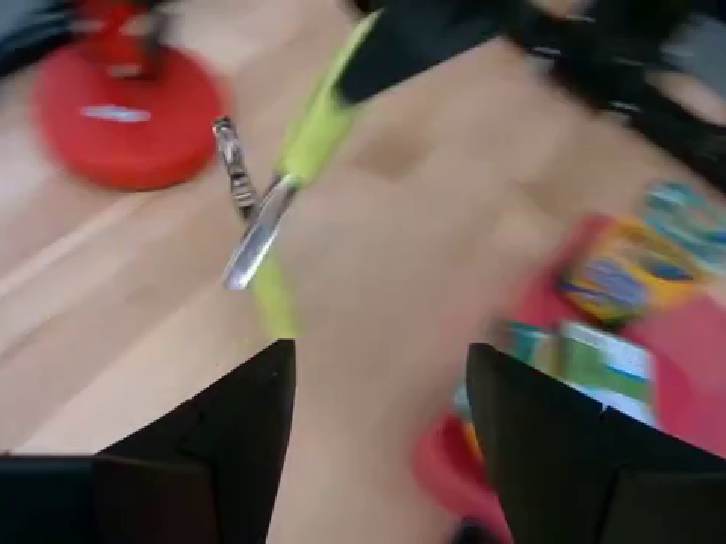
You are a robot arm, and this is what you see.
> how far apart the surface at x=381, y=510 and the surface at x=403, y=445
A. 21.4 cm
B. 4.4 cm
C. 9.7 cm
B
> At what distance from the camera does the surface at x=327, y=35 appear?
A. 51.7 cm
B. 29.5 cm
A
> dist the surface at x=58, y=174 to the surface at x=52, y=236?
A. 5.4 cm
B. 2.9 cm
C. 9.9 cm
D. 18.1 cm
A
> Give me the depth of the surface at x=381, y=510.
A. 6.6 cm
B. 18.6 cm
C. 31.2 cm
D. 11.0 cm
C
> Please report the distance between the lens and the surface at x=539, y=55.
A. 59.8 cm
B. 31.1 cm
A
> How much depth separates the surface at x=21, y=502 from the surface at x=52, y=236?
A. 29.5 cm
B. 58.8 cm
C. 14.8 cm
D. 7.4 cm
A
